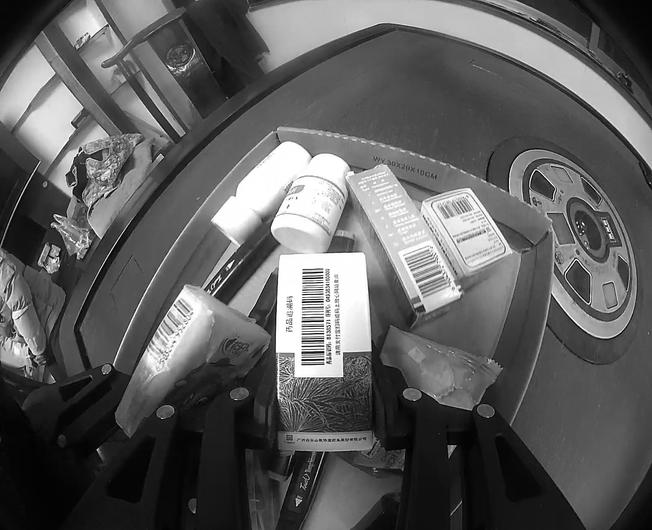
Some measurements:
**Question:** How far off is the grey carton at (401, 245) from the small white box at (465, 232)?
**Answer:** 1.3 in.

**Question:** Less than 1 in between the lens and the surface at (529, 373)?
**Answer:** No.

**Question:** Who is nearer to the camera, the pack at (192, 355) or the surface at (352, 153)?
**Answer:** The pack at (192, 355).

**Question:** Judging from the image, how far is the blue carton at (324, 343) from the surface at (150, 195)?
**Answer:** 9.9 in.

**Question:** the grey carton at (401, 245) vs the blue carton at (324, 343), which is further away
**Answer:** The grey carton.

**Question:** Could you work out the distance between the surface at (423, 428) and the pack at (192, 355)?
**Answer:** 3.0 in.

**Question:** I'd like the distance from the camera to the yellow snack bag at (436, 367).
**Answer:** 3.7 in.

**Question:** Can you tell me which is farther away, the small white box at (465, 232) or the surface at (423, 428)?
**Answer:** The small white box at (465, 232).

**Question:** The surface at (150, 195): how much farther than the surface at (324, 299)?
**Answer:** 4.8 in.

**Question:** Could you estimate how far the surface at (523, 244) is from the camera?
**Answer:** 4.6 in.

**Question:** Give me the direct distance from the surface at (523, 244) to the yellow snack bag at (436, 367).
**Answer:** 3.8 in.

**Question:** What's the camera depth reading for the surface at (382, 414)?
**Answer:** 2.7 in.

